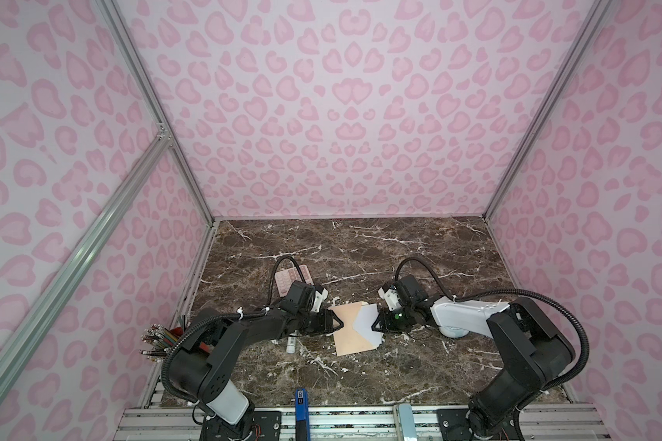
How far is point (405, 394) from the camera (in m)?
0.801
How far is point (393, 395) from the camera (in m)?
0.800
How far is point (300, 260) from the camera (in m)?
1.096
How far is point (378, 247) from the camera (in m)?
1.133
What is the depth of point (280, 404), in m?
0.786
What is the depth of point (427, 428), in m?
0.759
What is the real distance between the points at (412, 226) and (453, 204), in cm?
20.8
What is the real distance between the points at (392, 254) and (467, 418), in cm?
55.4
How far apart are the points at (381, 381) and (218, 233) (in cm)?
82.8
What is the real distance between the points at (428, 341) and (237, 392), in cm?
56.6
